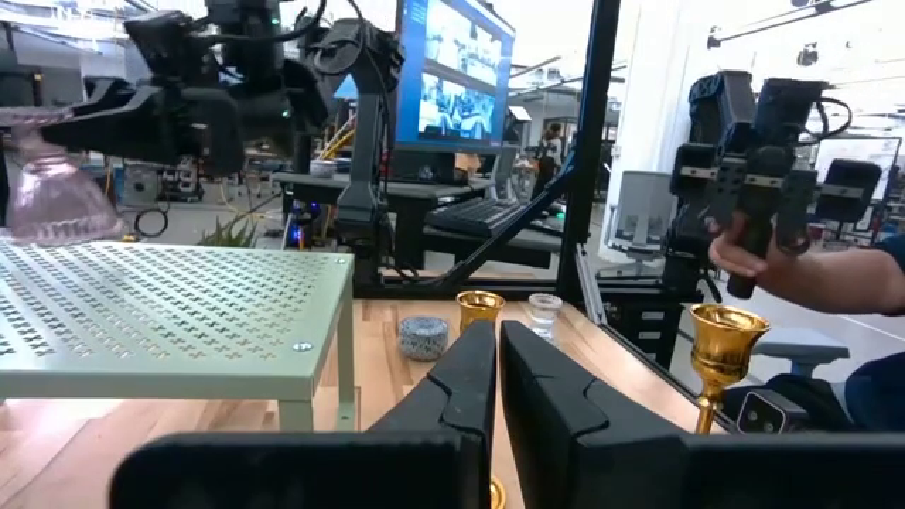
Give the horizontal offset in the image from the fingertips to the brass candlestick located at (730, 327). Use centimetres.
right by 10.7
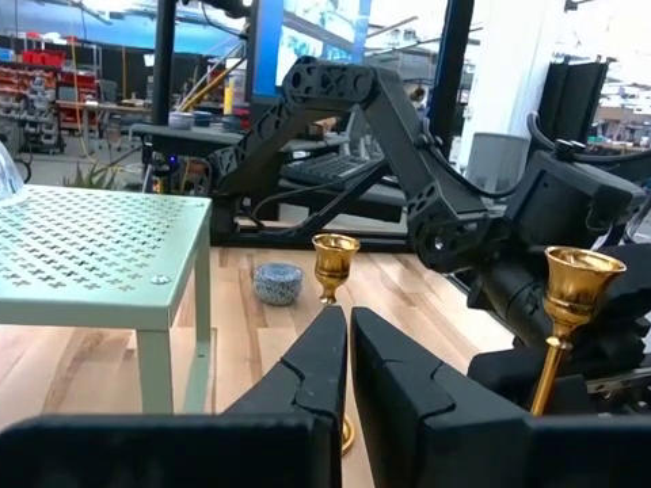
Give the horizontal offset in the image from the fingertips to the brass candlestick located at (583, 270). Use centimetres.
right by 10.7
